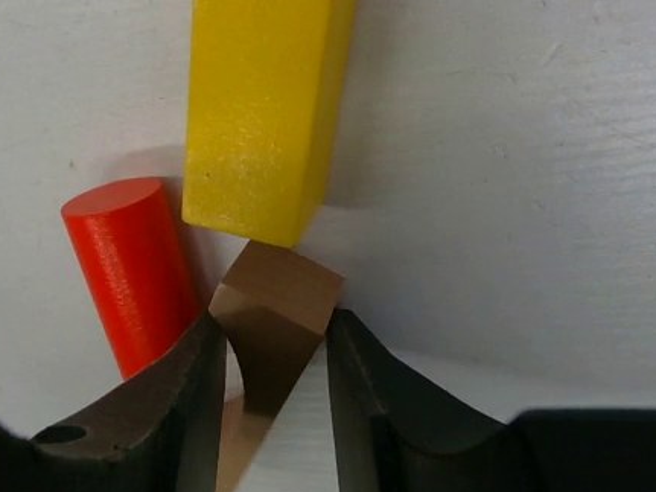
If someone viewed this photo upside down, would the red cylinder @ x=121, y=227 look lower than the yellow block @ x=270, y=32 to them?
no
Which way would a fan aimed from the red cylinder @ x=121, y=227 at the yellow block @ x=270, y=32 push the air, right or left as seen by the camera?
right
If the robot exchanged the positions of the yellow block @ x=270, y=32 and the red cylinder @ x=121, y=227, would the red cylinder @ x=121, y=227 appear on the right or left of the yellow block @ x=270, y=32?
right
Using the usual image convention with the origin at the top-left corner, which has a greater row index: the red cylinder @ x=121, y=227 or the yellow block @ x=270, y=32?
the red cylinder
